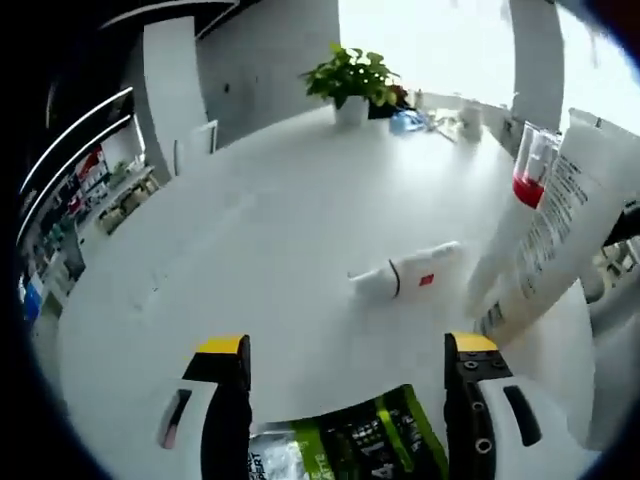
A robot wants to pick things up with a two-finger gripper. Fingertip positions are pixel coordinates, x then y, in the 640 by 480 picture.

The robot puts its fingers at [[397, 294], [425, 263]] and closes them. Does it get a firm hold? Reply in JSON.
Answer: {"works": false, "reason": "too_narrow"}

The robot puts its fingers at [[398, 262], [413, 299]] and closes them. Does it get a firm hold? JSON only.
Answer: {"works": true}

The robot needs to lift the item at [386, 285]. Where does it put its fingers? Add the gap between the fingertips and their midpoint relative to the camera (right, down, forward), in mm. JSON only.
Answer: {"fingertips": [[391, 254], [421, 310]], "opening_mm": 72, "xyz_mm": [63, 33, 198]}

